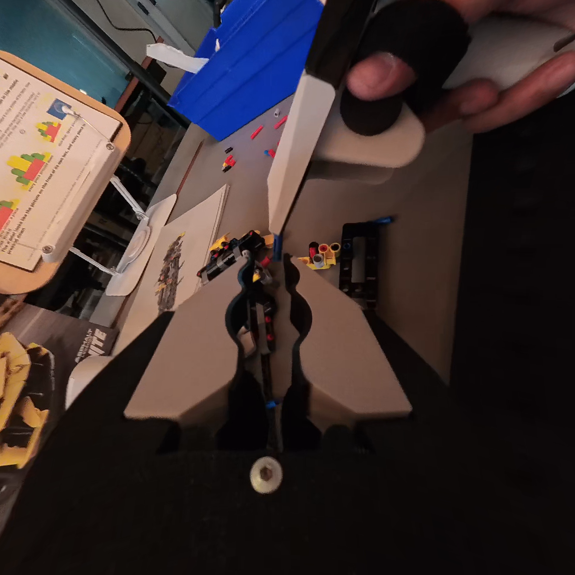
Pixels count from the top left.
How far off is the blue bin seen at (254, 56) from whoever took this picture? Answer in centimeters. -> Close to 34.7 cm.
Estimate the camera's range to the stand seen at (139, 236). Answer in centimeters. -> Somewhere near 55.4 cm.
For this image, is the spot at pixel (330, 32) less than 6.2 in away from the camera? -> yes
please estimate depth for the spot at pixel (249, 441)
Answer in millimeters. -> About 181 mm from the camera.
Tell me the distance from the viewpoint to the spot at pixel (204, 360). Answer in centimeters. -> It's roughly 7.6 cm from the lens.
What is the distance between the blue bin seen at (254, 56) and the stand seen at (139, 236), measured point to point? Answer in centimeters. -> It's about 38.6 cm.
